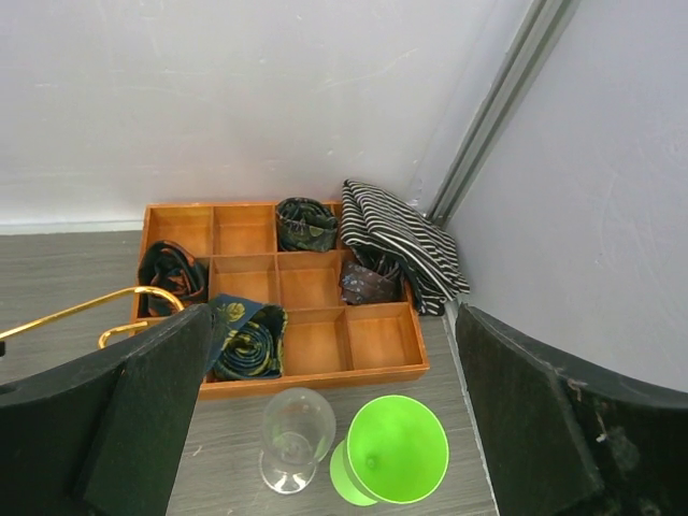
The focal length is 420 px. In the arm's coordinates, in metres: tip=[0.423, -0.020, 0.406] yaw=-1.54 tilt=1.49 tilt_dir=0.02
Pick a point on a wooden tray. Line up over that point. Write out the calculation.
Wooden tray: at (340, 344)
Where the gripper would land: (297, 441)
Offset right in the picture ~ 0.057 m
Offset up in the picture ~ 0.157 m
Picture right, in the arm's axes = (cos(yaw), sin(yaw)) = (cos(-1.54), sin(-1.54)) = (0.031, -1.000)
Picture up, in the arm's axes = (-sin(yaw), cos(yaw)) = (1.000, 0.031)
Move = offset right * picture right + offset up * picture up = 0.057 * (0.031, -1.000) + 0.157 * (1.000, 0.031) = (0.159, -0.052) m
Goal = tip + move = (0.423, -0.020) + (0.159, -0.052) = (0.582, -0.072) m
Distance to move = sqrt(0.159**2 + (-0.052)**2) = 0.167 m
Lined up before moving (within 0.02 m)? 0.167 >= 0.02, so no
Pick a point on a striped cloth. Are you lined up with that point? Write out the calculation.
Striped cloth: at (378, 223)
Where the gripper would land: (297, 441)
Offset right in the picture ~ 0.088 m
Offset up in the picture ~ 0.269 m
Picture right, in the arm's axes = (cos(yaw), sin(yaw)) = (cos(-1.54), sin(-1.54)) = (0.031, -1.000)
Picture up, in the arm's axes = (-sin(yaw), cos(yaw)) = (1.000, 0.031)
Move = offset right * picture right + offset up * picture up = 0.088 * (0.031, -1.000) + 0.269 * (1.000, 0.031) = (0.272, -0.080) m
Goal = tip + move = (0.423, -0.020) + (0.272, -0.080) = (0.695, -0.100) m
Distance to move = sqrt(0.272**2 + (-0.080)**2) = 0.284 m
Lined up (within 0.02 m)? 0.284 >= 0.02, so no
